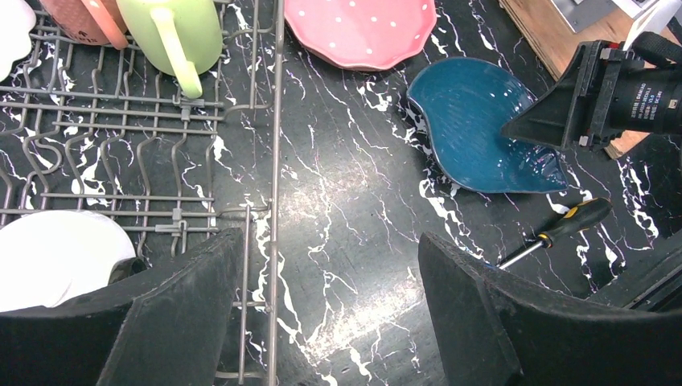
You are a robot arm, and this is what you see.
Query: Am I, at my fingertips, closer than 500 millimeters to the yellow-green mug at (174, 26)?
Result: yes
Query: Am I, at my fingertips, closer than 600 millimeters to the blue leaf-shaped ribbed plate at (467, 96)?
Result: yes
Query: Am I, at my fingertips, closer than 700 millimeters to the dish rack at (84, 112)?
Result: yes
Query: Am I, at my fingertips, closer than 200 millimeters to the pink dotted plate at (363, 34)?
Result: no
